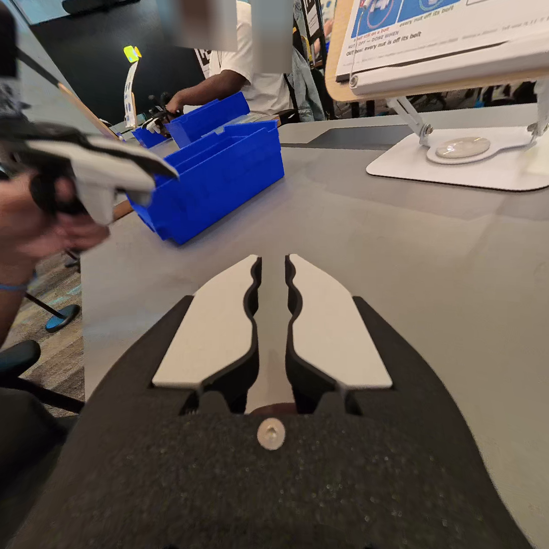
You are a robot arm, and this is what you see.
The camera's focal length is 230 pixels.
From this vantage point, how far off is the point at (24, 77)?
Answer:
about 2976 mm
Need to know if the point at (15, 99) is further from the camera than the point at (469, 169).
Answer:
nope
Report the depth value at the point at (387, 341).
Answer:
about 75 mm
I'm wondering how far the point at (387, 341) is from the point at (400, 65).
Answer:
about 331 mm
